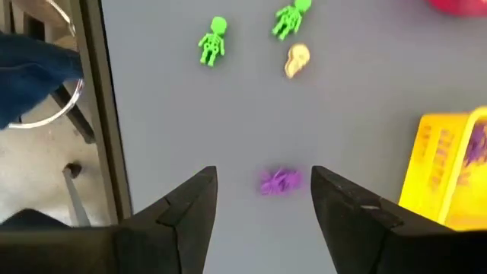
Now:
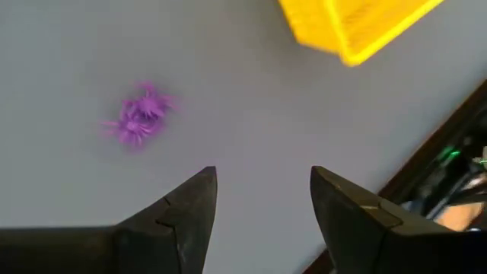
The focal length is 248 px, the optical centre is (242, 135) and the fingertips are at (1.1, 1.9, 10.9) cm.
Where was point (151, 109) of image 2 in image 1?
[289, 181]
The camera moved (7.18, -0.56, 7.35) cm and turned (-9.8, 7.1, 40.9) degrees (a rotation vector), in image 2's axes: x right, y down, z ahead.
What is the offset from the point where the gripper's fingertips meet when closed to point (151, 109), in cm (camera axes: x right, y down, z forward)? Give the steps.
Match in image 1: (289, 181)
Lens distortion: small
Corrected for the turn = (289, 181) rotated by (9.8, -7.1, -40.9) degrees = (264, 111)
Shift in x = 264 - 151 = 113 px
Pixels from centre = 264 - 242 = 22 px
Depth = (focal length * move right - pixels from centre * move ahead) / shift = (248 * 7.18 - 22 * 7.35) / 113 = (1780.64 - 161.7) / 113 = 1618.94 / 113 = 14.3 cm
Right of the camera = (x - centre x) * depth / focal length = (151 - 242) * 14.3 / 248 = -5.2 cm
Down from the camera = (y - centre y) * depth / focal length = (109 - 135) * 14.3 / 248 = -1.5 cm
From the fingertips = (right, down, depth) - fingertips = (-5.2, -1.5, 14.3) - (1.1, 1.9, 10.9) = (-6.3, -3.4, 3.4) cm
Between the fingers? no
